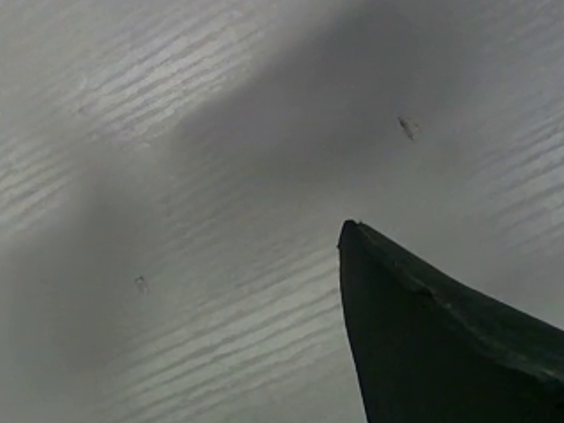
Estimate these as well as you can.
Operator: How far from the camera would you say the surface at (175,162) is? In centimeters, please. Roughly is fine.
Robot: 20 cm
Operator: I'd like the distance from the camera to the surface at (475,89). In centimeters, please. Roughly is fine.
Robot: 18 cm
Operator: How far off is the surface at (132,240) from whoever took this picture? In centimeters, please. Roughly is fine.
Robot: 21 cm
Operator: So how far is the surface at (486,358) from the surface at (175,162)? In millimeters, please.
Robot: 130 mm
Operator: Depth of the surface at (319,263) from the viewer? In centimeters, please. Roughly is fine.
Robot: 20 cm
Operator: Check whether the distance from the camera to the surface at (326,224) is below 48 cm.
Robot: yes
